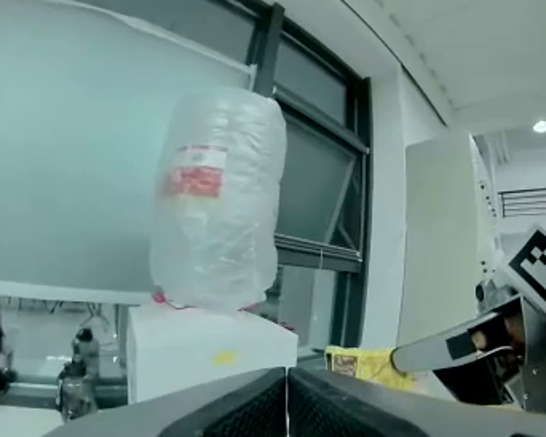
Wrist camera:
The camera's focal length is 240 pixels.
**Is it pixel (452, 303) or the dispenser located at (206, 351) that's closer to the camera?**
dispenser located at (206, 351)

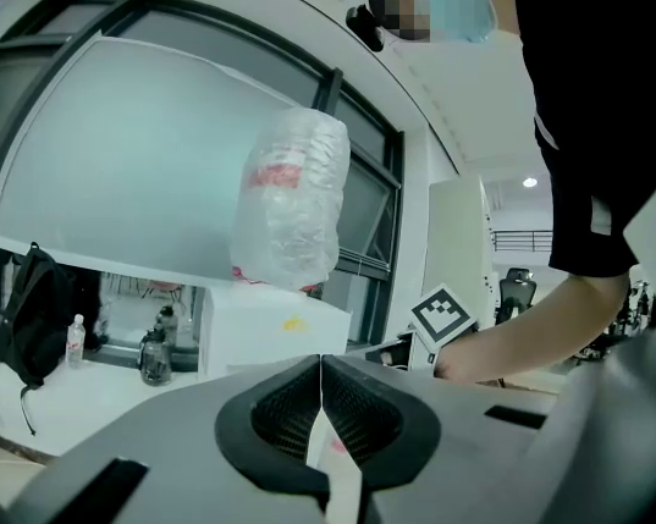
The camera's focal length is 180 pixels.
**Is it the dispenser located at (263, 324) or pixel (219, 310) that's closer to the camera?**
pixel (219, 310)

